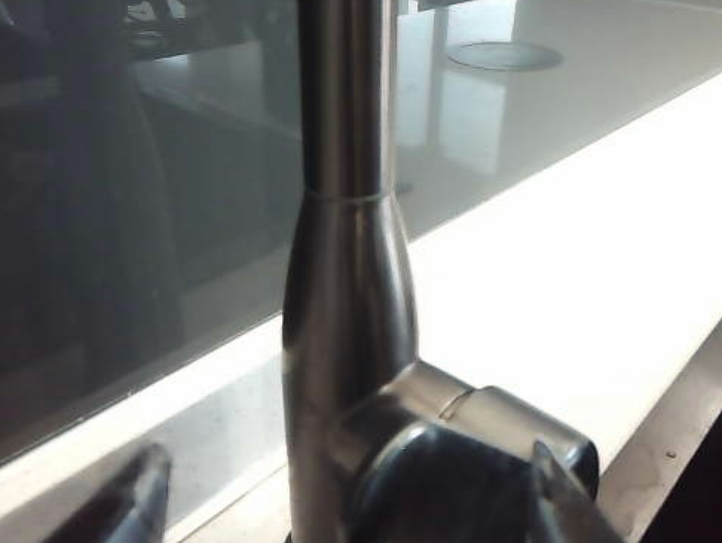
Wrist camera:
Q: I need the distance from the fingertips to the round steel disc at <505, 55>. Report lengths in cm. Round it. Answer in JSON.
A: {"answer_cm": 30}
Q: Teleop check — nudging the hand 4 cm forward, would it still be short of the faucet pipe at <345, 58>? Answer in JSON.
A: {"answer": true}
Q: Is it an upward or downward move in the gripper's image to point at the faucet pipe at <345, 58>? Answer in JSON.
A: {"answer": "up"}
